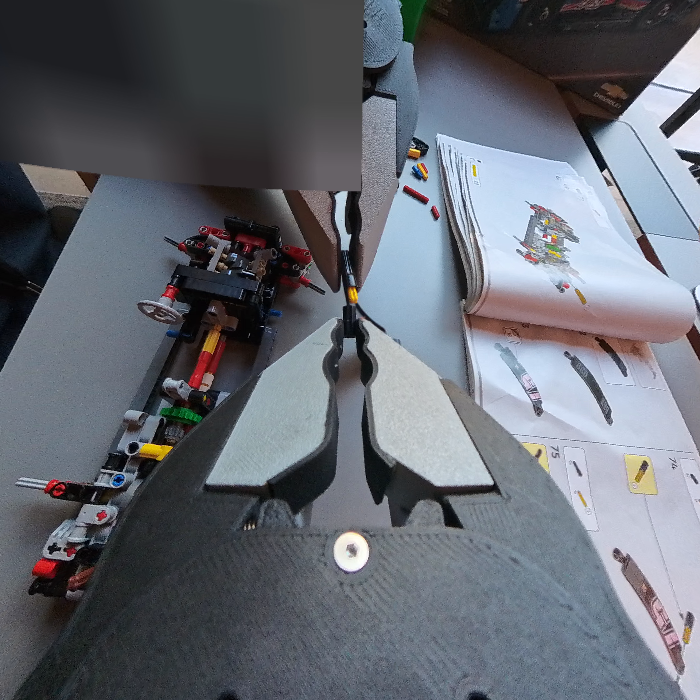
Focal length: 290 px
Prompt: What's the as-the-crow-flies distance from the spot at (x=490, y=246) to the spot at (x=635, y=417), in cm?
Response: It's about 18.8 centimetres.

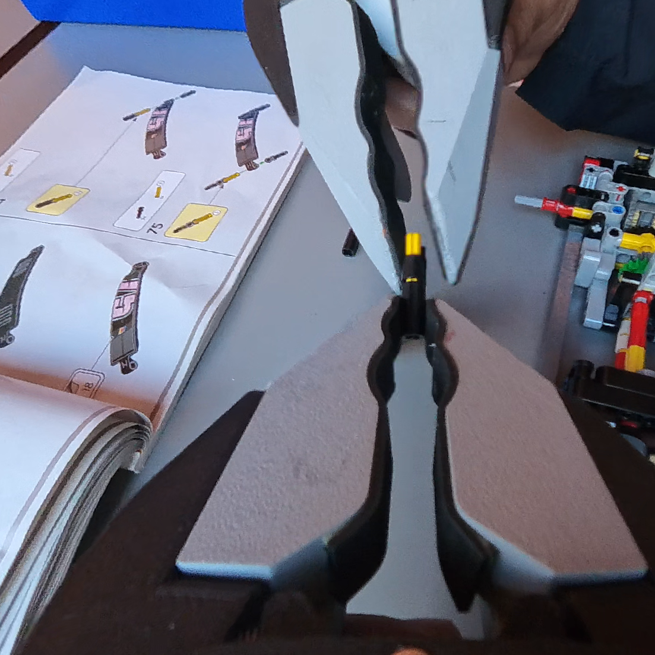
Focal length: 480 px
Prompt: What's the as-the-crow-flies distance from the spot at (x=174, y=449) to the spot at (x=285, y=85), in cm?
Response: It's about 15.4 centimetres.

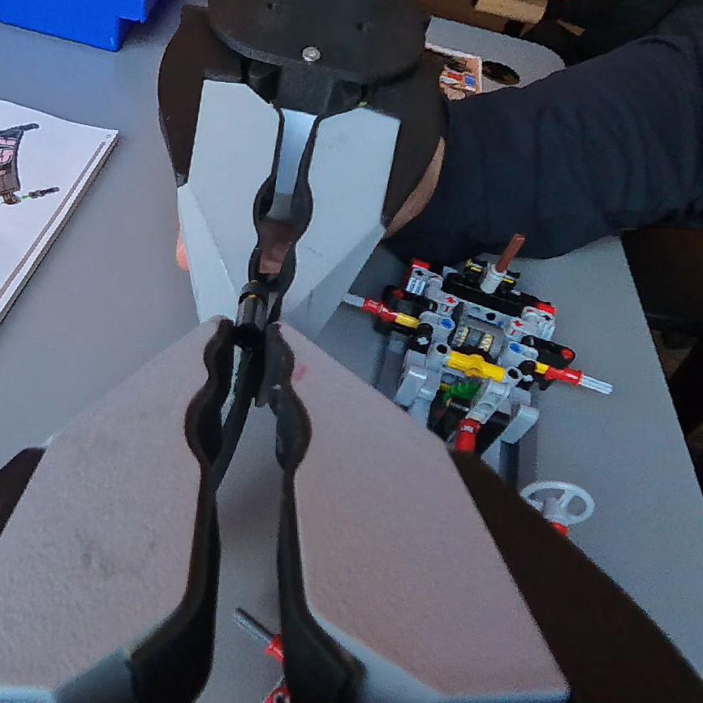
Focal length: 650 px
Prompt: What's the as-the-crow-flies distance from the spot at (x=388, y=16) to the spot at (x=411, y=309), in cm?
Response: It's about 12.5 centimetres.

